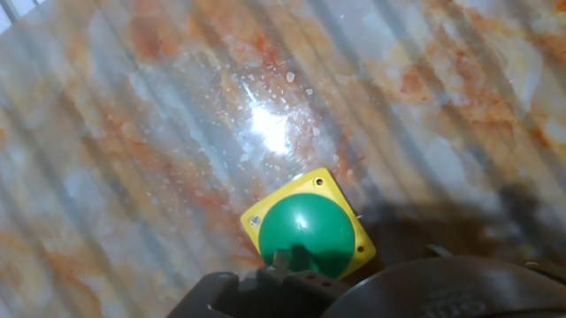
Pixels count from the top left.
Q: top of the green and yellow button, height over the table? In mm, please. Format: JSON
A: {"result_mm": 90}
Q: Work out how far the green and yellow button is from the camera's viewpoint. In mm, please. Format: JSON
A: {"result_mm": 249}
